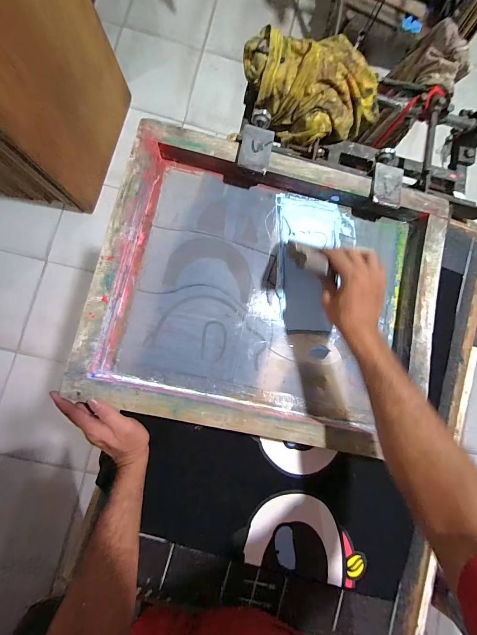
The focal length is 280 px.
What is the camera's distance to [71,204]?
1.185m

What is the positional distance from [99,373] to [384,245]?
0.557 meters

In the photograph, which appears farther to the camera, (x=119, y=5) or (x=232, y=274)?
(x=119, y=5)

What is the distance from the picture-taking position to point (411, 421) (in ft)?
1.103

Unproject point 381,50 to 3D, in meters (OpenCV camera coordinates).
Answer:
(0.701, -1.320, 1.354)

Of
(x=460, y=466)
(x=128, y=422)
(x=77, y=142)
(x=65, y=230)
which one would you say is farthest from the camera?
(x=65, y=230)

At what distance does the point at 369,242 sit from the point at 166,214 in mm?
382

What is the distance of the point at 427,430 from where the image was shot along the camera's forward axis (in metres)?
0.329

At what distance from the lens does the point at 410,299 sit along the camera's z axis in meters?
0.512

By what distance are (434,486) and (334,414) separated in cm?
19.5

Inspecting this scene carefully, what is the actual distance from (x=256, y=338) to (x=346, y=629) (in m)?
0.513

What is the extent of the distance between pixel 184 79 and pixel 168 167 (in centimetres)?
122.5

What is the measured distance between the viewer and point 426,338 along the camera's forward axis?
19.26 inches

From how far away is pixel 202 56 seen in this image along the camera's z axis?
1365 mm

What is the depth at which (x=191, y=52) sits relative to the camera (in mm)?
1307

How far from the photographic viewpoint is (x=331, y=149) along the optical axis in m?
0.586

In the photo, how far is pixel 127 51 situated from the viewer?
1.261m

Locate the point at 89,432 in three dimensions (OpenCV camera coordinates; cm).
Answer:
(-21.3, 16.3, 40.8)

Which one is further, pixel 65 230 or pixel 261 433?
pixel 65 230

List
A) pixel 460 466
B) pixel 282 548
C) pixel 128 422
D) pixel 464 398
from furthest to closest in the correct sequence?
pixel 464 398 > pixel 282 548 > pixel 128 422 > pixel 460 466

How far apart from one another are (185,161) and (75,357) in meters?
0.387

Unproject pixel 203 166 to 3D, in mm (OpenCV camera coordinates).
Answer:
(-66, -282, 515)

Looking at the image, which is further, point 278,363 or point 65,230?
point 65,230
